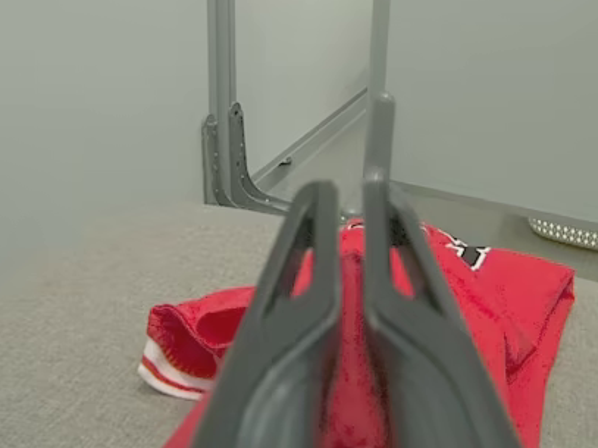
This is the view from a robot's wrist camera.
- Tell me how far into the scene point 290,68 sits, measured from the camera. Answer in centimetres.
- 140.6 centimetres.
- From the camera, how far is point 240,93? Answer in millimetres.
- 1247 millimetres.
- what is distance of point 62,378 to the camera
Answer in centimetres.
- 39.7 centimetres.
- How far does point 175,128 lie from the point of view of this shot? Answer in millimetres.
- 1125 millimetres.
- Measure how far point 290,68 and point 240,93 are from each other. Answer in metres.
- 0.197 metres.
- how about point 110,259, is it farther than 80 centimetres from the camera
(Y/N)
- N.
